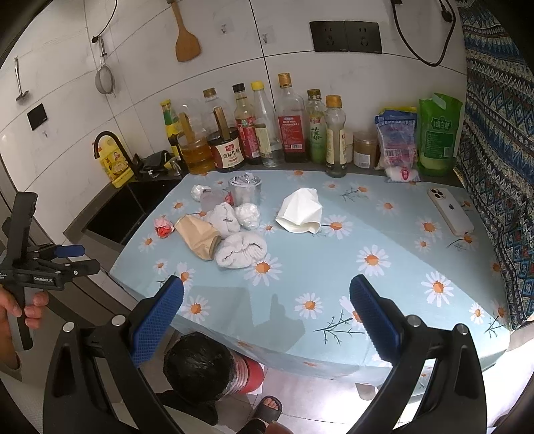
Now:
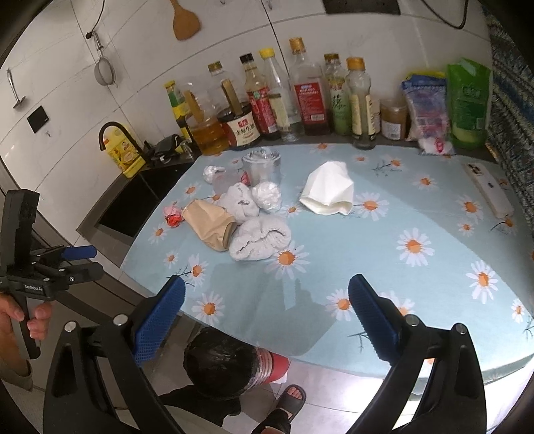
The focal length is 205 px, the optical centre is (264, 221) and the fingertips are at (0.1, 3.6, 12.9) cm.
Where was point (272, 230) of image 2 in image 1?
[252, 243]
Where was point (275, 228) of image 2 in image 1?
[254, 241]
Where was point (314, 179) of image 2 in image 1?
[289, 202]
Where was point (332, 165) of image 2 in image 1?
[305, 191]
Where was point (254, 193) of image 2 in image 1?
[237, 212]
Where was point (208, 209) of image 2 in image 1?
[197, 223]
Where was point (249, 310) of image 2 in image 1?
[230, 310]
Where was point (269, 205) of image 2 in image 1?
[249, 223]
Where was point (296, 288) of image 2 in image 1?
[271, 293]
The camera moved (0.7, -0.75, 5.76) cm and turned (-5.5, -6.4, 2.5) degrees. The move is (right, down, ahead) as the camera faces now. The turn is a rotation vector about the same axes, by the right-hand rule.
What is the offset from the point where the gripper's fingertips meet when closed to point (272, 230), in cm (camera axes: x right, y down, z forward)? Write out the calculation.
Match in image 1: (252, 243)
Lens distortion: small
With the camera's turn undone = (252, 243) rotated by (5.5, 6.4, -2.5) degrees = (275, 223)
Shift in y = 223 - 230 = -7 px, too small to triangulate
Depth ~ 27.8 cm
Right of the camera = (x - centre x) * depth / focal length = (272 - 264) * 27.8 / 205 = 1.1 cm
Down from the camera = (y - centre y) * depth / focal length = (230 - 221) * 27.8 / 205 = 1.2 cm
From the fingertips = (right, down, depth) - fingertips = (1.1, 1.2, 27.8) - (0.1, 3.6, 12.9) = (1.0, -2.4, 14.9) cm
Would closing now pinch that exact spot? no
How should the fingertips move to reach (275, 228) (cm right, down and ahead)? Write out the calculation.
Match in image 1: (254, 241)
Lens distortion: small
With the camera's turn undone = (254, 241) rotated by (5.5, 6.4, -2.5) degrees = (277, 221)
Shift in y = 221 - 228 = -7 px, too small to triangulate
Depth ~ 27.0 cm
Right of the camera = (x - centre x) * depth / focal length = (275 - 264) * 27.0 / 205 = 1.4 cm
Down from the camera = (y - centre y) * depth / focal length = (228 - 221) * 27.0 / 205 = 0.9 cm
From the fingertips = (right, down, depth) - fingertips = (1.4, 0.9, 27.0) - (0.1, 3.6, 12.9) = (1.3, -2.7, 14.1) cm
Would closing now pinch that exact spot? no
